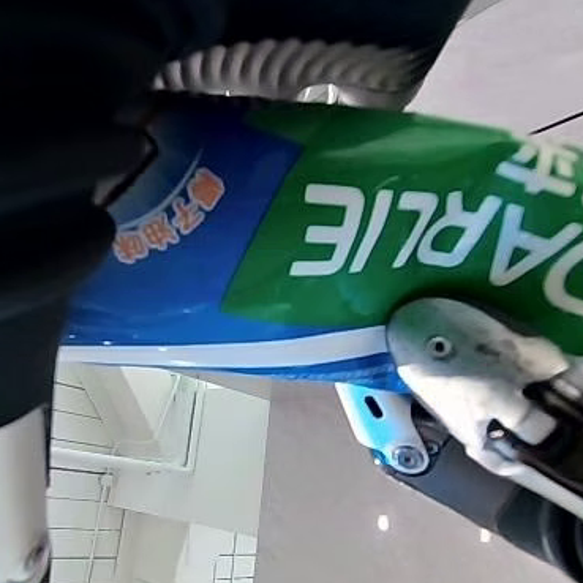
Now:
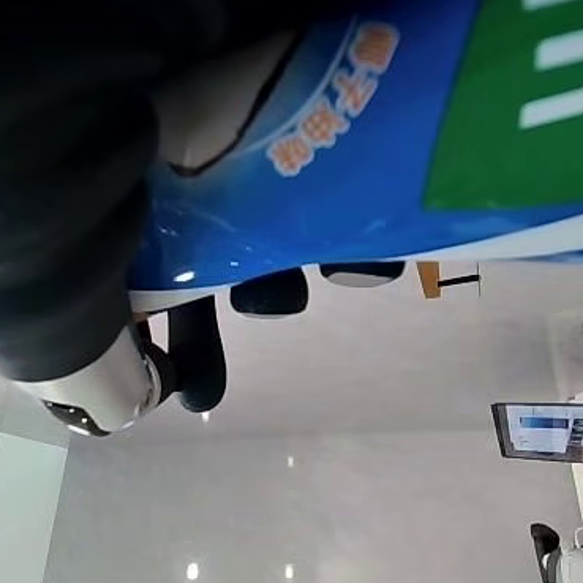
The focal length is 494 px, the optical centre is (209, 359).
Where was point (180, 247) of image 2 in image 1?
moved
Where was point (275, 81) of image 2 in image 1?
on the gripper
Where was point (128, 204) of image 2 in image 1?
on the gripper
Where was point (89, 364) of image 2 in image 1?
on the gripper
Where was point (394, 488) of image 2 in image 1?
out of view
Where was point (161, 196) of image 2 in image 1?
moved
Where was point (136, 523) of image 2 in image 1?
[344, 465]
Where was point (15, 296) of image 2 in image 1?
on the gripper
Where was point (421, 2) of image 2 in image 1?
on the gripper
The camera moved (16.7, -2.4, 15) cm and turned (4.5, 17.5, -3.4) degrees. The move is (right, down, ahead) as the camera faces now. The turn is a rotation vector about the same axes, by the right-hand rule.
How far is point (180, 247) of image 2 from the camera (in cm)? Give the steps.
Match in image 1: it moved, so can't triangulate
Depth: about 9.6 cm
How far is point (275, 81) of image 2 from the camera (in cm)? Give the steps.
Match in image 1: it moves with the camera, so can't triangulate
Depth: about 7.1 cm
